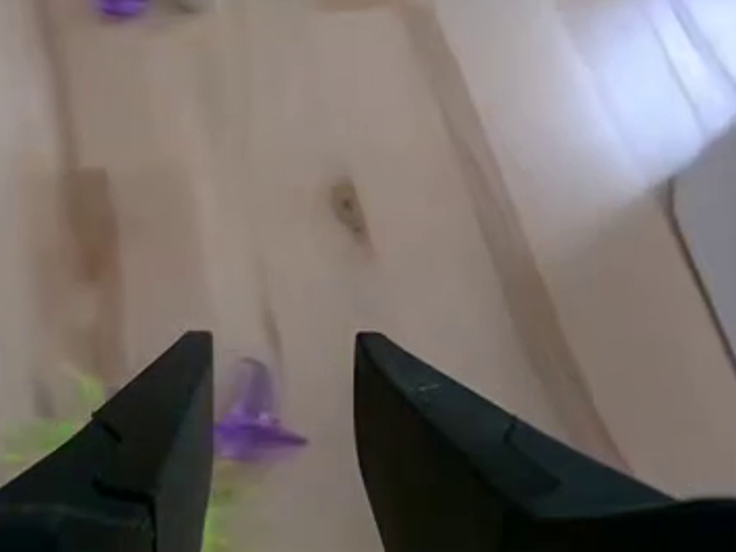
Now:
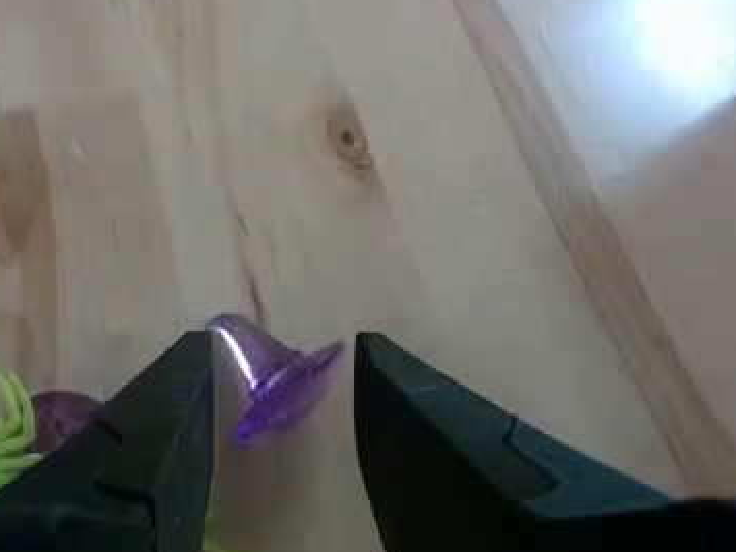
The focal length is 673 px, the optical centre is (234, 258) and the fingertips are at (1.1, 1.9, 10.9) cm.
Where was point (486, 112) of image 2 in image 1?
[455, 189]
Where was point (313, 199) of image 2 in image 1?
[318, 254]
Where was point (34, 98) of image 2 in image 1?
[106, 160]
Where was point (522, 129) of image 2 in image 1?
[481, 203]
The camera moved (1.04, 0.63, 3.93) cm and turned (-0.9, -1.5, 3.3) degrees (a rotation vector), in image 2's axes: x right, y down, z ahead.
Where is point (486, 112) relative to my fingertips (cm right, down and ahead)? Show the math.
In image 1: (455, 189)
Lens distortion: small
Corrected for the turn = (455, 189) rotated by (0.9, 1.5, -3.3) degrees = (470, 164)
Disparity in y = 164 - 112 = 52 px
Pixels from centre = 164 - 258 = -94 px
Depth = (focal length · move down - pixels from centre · move ahead) / disparity = (673 · 0.63 - (-94) · 3.93) / 52 = (423.99 - (-369.42)) / 52 = 793.41 / 52 = 15.3 cm
Right of the camera = (x - centre x) · depth / focal length = (486 - 234) · 15.3 / 673 = 5.7 cm
Down from the camera = (y - centre y) · depth / focal length = (112 - 258) · 15.3 / 673 = -3.3 cm
Offset = (right, down, depth) - fingertips = (5.7, -3.3, 15.3) - (1.1, 1.9, 10.9) = (4.6, -5.2, 4.4) cm
Would closing now pinch that exact spot? no
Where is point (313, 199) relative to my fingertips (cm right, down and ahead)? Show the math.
In image 1: (318, 254)
Lens distortion: small
Corrected for the turn = (318, 254) rotated by (0.9, 1.5, -3.3) degrees = (335, 238)
Disparity in y = 238 - 199 = 39 px
Pixels from centre = 238 - 258 = -20 px
Depth = (focal length · move down - pixels from centre · move ahead) / disparity = (673 · 0.63 - (-20) · 3.93) / 39 = (423.99 - (-78.6)) / 39 = 502.59 / 39 = 12.9 cm
Right of the camera = (x - centre x) · depth / focal length = (313 - 234) · 12.9 / 673 = 1.5 cm
Down from the camera = (y - centre y) · depth / focal length = (199 - 258) · 12.9 / 673 = -1.1 cm
Offset = (right, down, depth) - fingertips = (1.5, -1.1, 12.9) - (1.1, 1.9, 10.9) = (0.4, -3.0, 2.0) cm
Would closing now pinch that exact spot? no
